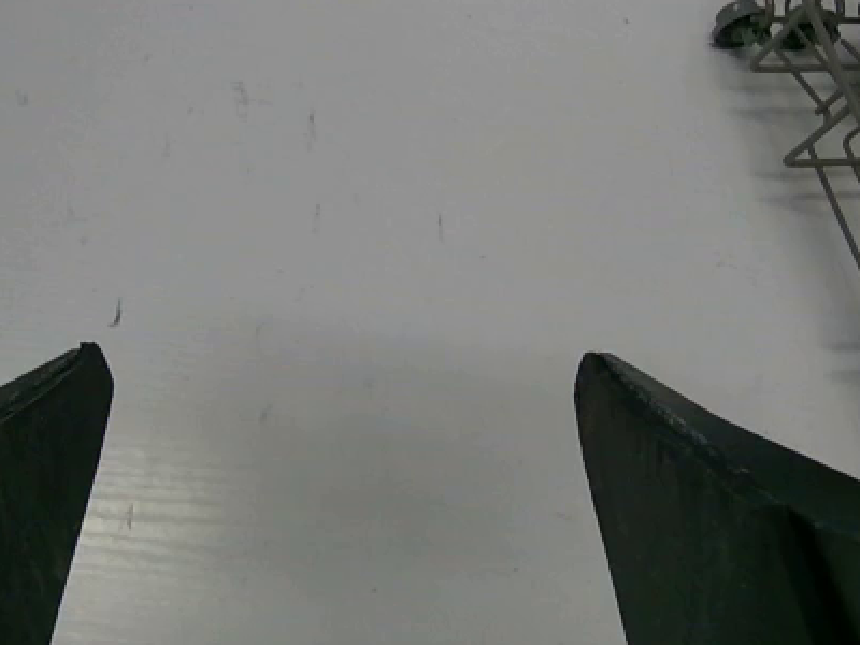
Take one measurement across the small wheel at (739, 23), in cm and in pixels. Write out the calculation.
Actual size ≈ 3.2 cm
Edges: (712, 31), (763, 17)
Size in the image = sqrt((763 - 712)^2 + (31 - 17)^2) = 53 px
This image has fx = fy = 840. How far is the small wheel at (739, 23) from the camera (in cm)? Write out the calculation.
Depth = focal length * actual size / size in the image = 840 * 3.2 / 53 = 50.7 cm
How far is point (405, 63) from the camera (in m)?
0.477
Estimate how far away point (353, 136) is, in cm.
44.7
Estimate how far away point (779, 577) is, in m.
0.076
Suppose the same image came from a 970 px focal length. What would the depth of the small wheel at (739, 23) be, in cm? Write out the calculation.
Depth = focal length * actual size / size in the image = 970 * 3.2 / 53 = 58.6 cm
